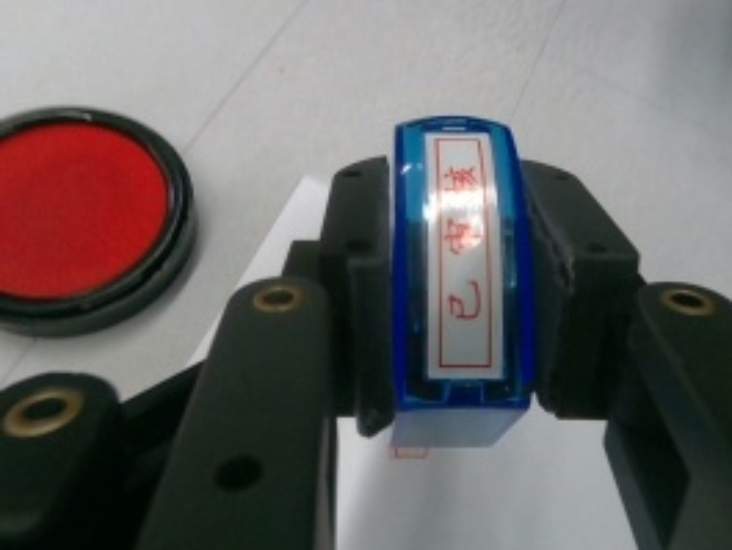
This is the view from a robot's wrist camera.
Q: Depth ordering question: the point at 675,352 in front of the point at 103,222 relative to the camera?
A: yes
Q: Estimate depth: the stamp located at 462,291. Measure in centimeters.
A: 8.5 cm
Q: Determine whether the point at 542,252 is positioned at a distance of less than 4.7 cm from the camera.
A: no
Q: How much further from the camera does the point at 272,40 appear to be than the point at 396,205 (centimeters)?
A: 13.5 cm
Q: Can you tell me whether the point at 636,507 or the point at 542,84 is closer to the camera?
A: the point at 636,507
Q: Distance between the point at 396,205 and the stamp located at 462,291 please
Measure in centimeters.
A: 1.6 cm
